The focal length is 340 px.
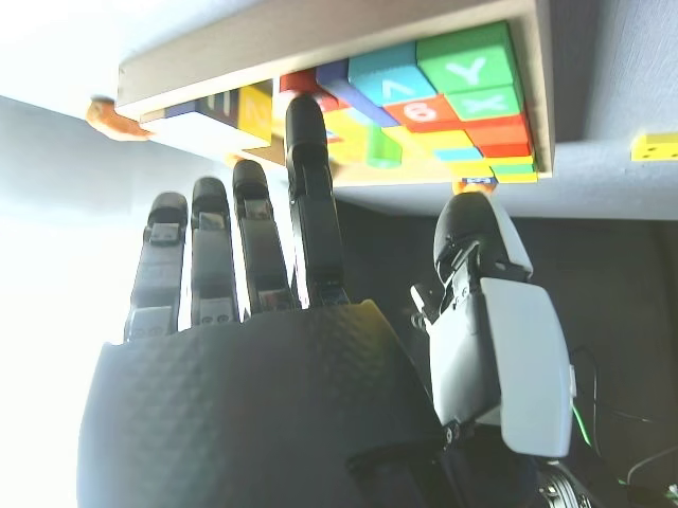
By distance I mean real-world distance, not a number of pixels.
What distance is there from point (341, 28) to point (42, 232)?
412 millimetres

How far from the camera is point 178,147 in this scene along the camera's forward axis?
426 millimetres

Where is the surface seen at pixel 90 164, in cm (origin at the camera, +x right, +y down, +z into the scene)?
(-28.7, -11.3, 37.1)

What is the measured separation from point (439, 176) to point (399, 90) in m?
0.22

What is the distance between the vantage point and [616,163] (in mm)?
365

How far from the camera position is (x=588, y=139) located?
0.30m

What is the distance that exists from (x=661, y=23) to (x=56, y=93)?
413 mm

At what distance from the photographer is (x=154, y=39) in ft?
0.61

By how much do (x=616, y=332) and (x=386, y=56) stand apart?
3.024ft

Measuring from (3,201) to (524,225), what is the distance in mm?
946

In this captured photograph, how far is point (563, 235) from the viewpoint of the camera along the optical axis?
2.623 feet

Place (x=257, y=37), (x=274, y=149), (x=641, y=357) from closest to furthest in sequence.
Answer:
(x=257, y=37) → (x=274, y=149) → (x=641, y=357)

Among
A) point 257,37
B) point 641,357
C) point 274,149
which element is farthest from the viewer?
point 641,357

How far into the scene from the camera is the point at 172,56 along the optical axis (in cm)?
18.2

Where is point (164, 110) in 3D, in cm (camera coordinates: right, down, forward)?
(-10.9, -9.4, 20.1)

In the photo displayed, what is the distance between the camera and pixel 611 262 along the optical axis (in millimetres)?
765

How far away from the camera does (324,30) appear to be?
13.3 cm

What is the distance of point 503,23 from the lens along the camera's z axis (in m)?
0.11

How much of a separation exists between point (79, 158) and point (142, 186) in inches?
2.89

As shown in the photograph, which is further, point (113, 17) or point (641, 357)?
point (641, 357)

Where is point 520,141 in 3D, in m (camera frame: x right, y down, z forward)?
(0.110, -0.076, 0.205)

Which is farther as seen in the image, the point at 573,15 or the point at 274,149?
the point at 274,149

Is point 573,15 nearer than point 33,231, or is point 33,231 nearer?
point 573,15
